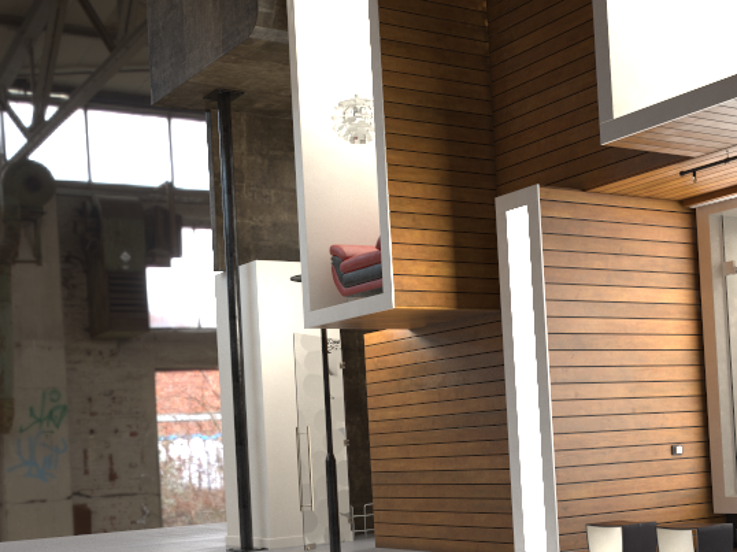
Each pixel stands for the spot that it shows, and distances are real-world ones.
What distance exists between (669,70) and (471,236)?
8.81 ft

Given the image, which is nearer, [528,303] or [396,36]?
[528,303]

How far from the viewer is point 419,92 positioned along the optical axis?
10.8m

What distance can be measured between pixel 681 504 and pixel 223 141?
6.65 m

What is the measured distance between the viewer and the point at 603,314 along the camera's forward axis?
32.6ft

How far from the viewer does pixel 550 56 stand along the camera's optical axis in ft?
34.3

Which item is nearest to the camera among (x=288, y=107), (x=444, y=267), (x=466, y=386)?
(x=444, y=267)

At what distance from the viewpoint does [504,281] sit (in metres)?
10.1

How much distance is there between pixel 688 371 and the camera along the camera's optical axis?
10345mm

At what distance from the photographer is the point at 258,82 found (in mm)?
13638

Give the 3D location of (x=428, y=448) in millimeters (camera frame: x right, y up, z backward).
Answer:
(583, -1695, -11849)

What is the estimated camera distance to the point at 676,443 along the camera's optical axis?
10184 mm

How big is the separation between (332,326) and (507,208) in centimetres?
235

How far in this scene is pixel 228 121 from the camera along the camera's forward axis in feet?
45.7

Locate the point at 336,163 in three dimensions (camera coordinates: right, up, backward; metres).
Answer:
(-0.30, 1.06, -11.93)

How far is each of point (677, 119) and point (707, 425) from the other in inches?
139

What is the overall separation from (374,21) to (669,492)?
15.5 ft

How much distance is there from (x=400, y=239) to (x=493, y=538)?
113 inches

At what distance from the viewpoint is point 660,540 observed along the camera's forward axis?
8291 mm

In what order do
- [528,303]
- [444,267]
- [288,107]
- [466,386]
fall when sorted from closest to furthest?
[528,303]
[444,267]
[466,386]
[288,107]

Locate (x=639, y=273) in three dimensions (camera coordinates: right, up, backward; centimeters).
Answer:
(229, 3, -1020)

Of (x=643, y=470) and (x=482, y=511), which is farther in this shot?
(x=482, y=511)

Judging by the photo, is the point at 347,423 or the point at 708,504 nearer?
the point at 708,504
